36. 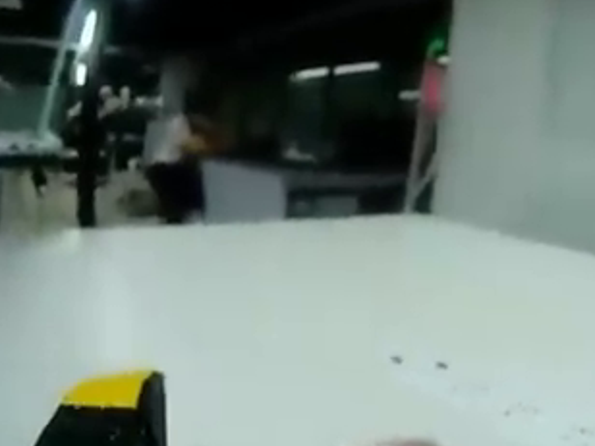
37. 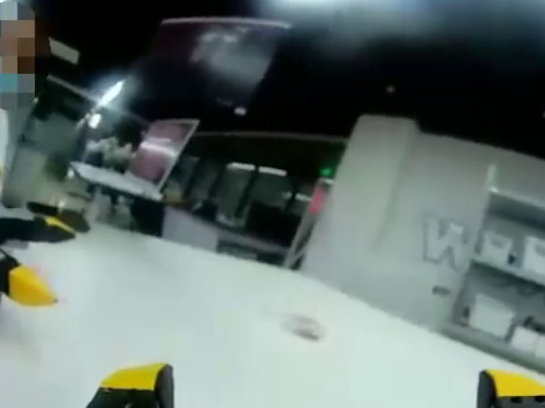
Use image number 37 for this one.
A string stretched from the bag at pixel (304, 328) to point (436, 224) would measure 2541 millimetres.
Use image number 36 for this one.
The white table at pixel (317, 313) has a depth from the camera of 382 millimetres.
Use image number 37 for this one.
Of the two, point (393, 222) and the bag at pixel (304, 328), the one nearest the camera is the bag at pixel (304, 328).
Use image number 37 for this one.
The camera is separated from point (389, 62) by 2413 millimetres.
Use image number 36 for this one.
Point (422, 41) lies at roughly 2745 millimetres from the camera.
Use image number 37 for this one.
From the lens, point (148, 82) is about 886 millimetres away.
